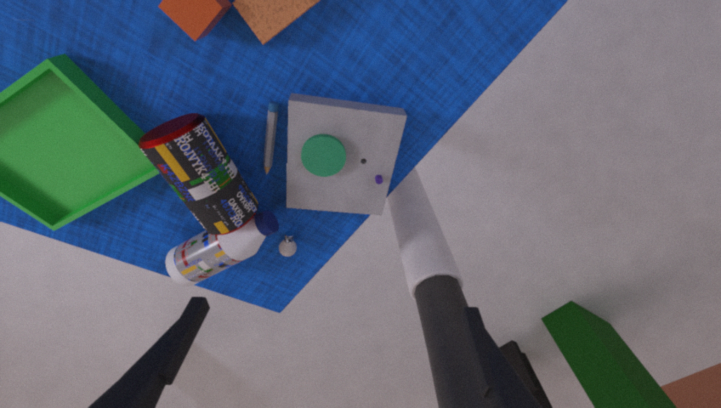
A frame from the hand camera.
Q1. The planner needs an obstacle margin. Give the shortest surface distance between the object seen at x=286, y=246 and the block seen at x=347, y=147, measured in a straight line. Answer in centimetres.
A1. 5 centimetres

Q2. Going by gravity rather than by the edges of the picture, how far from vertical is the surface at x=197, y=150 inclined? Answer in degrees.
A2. 43°

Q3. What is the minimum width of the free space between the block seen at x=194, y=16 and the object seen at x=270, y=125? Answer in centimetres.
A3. 8 centimetres

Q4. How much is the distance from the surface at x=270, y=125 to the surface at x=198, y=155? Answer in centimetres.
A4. 8 centimetres

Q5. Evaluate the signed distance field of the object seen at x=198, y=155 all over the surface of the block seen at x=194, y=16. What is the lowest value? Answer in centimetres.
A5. 7 centimetres

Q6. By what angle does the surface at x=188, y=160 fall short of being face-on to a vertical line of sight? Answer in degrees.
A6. 26°

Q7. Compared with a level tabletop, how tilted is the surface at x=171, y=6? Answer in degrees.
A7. 0°

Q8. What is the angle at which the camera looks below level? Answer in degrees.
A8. 53°

